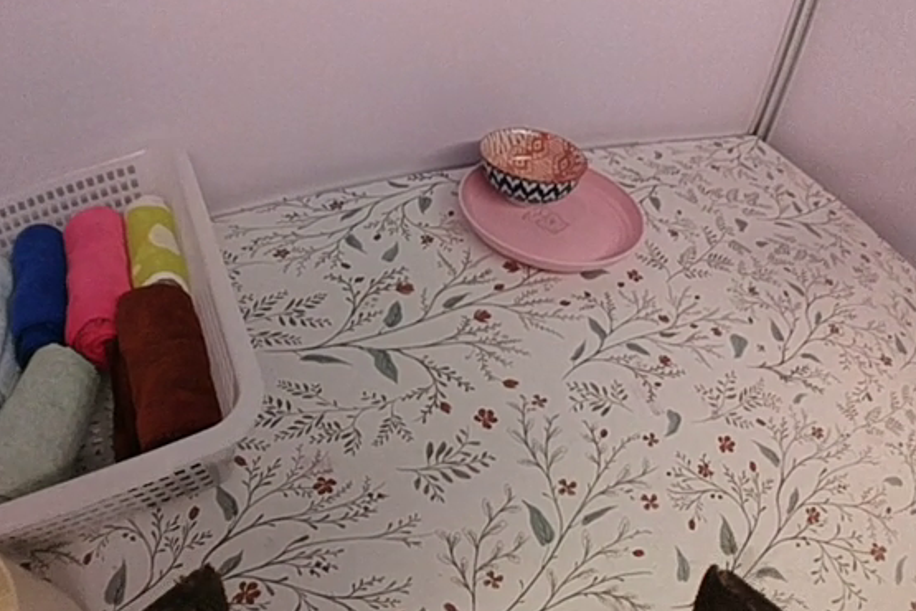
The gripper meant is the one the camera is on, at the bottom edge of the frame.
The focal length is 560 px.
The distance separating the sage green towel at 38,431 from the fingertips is 34.0 cm.
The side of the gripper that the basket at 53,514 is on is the left.
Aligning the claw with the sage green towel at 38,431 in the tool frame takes 27.7 cm left and 10.2 cm down.
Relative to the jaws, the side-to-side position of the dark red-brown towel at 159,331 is 20.5 cm left.
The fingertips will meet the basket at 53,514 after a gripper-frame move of 20.5 cm left, 9.4 cm down and 9.5 cm forward.
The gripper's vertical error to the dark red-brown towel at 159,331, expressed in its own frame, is 6.5 cm down.
